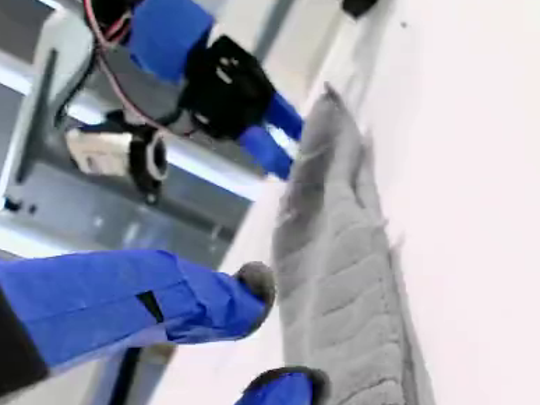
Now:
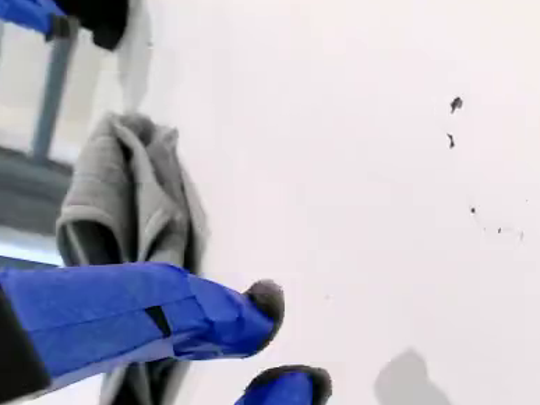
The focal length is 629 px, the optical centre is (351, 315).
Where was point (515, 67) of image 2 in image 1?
out of view
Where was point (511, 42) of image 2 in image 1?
out of view
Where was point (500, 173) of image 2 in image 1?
out of view
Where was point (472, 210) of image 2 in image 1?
out of view
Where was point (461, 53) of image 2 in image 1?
out of view
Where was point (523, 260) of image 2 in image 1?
out of view
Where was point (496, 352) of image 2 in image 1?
out of view
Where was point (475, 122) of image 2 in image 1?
out of view
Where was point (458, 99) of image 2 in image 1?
out of view
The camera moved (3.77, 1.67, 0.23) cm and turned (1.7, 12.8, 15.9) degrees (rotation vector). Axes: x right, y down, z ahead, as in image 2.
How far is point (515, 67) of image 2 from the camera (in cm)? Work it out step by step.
Same point in image 1: out of view, so can't triangulate
Depth by eye: about 13.2 cm
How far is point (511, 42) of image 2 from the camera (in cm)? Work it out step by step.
Same point in image 1: out of view, so can't triangulate
Depth by eye: about 13.4 cm
